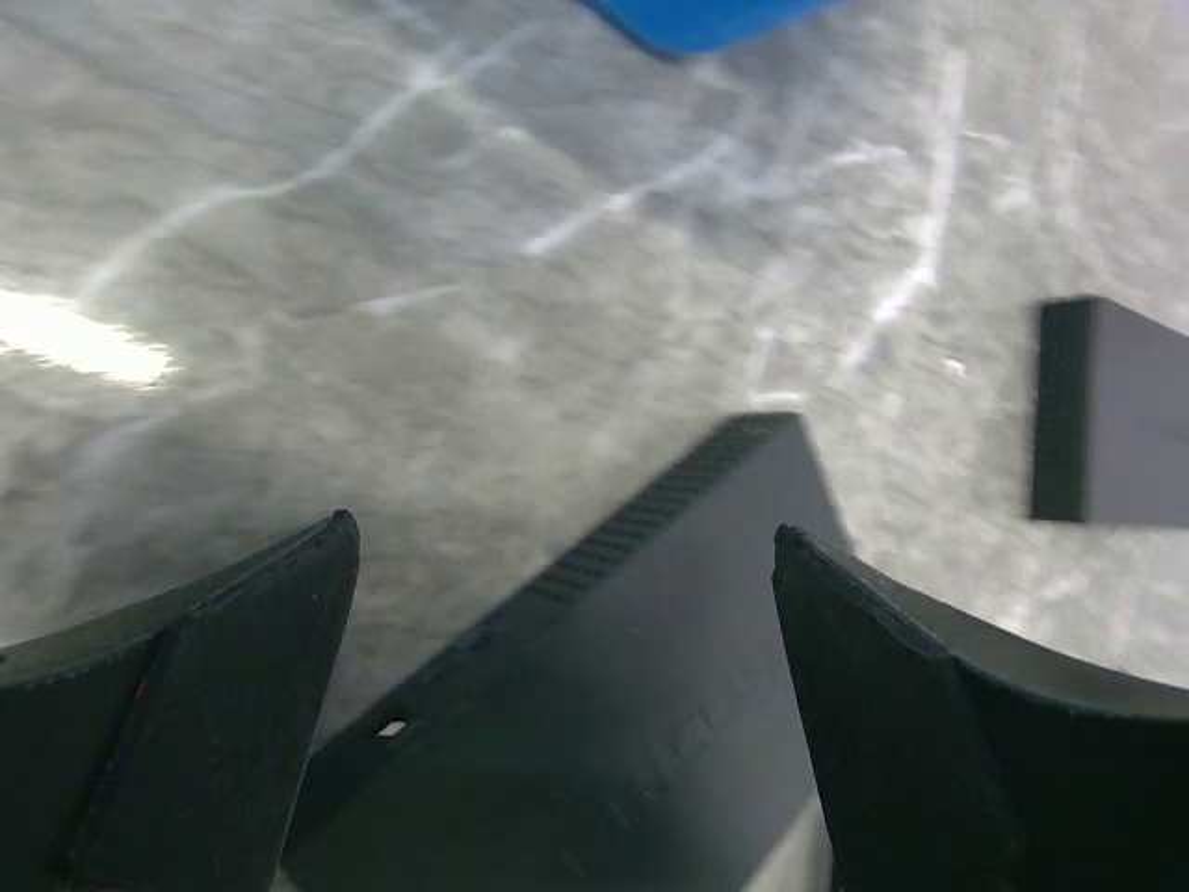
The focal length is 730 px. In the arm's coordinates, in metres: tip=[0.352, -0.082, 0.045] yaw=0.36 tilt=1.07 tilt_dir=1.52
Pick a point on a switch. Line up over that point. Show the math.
Switch: pixel (630, 707)
Spot straight below the gripper: (489, 529)
Error right in the picture ≈ 0.024 m
Error up in the picture ≈ -0.040 m
Picture right, in the arm's axes = (cos(yaw), sin(yaw)) = (cos(0.36), sin(0.36)) = (0.936, 0.352)
Picture up, in the arm's axes = (-sin(yaw), cos(yaw)) = (-0.352, 0.936)
Move = error right * picture right + error up * picture up = 0.024 * (0.936, 0.352) + (-0.040) * (-0.352, 0.936) = (0.037, -0.029) m
New position = tip + move = (0.352, -0.082) + (0.037, -0.029) = (0.389, -0.111) m
Distance to move = sqrt(0.037^2 + (-0.029)^2) = 0.047 m
Lined up to begin with (within 0.02 m)? 0.047 >= 0.02, so no
